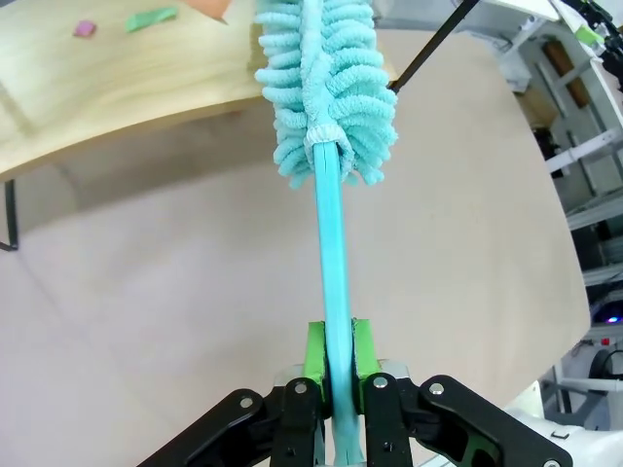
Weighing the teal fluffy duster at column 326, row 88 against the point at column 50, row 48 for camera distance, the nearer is the teal fluffy duster at column 326, row 88.
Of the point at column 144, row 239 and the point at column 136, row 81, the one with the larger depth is the point at column 144, row 239.
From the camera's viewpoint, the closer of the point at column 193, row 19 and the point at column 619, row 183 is the point at column 193, row 19.
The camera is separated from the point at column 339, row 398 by 11.8 centimetres.
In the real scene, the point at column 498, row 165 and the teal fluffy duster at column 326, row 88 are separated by 47.7 centimetres, point to point.
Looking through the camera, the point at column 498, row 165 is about 50.0 centimetres away.
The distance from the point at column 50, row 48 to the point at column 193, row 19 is 12.2 centimetres.
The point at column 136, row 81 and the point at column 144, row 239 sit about 18.1 centimetres from each other.
